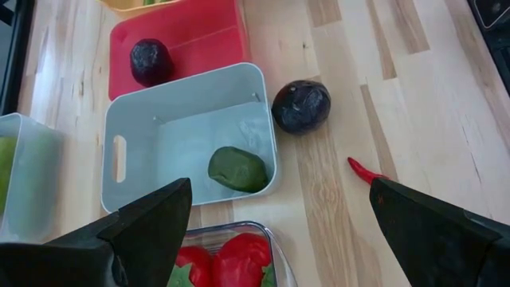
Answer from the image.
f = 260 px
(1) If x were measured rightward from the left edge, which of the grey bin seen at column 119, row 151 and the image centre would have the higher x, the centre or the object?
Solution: The centre.
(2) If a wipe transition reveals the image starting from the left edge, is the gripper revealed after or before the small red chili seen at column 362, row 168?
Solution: Before.
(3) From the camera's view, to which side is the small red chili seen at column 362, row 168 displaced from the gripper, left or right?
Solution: Right.
